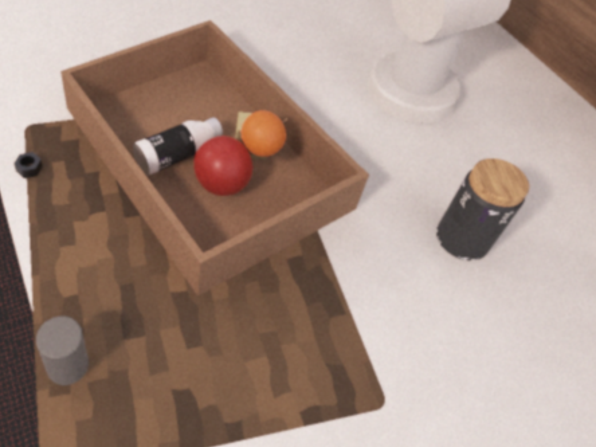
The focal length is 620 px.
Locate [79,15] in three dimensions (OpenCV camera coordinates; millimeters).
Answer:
(-388, -371, 1041)

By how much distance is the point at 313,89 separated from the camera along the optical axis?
101.7 centimetres

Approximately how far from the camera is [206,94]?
96.6 centimetres

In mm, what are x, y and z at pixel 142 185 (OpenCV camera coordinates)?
(-194, -47, 753)

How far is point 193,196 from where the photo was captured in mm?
842

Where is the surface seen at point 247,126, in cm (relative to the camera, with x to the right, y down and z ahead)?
(-6.7, -12.7, 80.4)

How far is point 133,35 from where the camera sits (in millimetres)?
1030

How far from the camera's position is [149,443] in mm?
649

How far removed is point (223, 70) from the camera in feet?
3.23

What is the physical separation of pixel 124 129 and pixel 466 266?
0.52 metres

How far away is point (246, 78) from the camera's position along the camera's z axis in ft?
3.08

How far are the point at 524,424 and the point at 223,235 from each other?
40.6 cm

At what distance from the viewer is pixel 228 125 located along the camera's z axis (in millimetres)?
933

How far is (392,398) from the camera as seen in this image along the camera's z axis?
2.391ft
